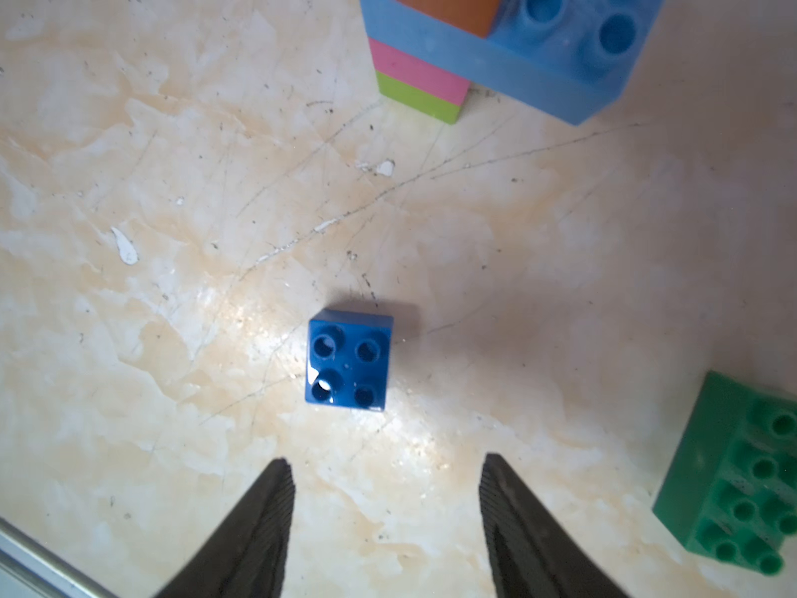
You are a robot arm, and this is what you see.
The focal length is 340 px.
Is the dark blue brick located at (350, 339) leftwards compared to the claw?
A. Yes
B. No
A
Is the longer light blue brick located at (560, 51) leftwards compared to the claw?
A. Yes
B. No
B
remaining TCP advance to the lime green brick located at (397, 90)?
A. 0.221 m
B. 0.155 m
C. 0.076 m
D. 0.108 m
C
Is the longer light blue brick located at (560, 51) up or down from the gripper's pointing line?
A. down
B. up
B
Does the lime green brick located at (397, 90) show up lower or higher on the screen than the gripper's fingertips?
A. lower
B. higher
B
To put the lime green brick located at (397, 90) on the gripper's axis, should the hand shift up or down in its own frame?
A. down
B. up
B
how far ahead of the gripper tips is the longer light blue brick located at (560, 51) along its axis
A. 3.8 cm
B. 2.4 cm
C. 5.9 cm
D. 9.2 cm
B
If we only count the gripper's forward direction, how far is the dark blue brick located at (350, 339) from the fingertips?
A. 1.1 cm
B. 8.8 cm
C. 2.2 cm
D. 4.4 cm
D
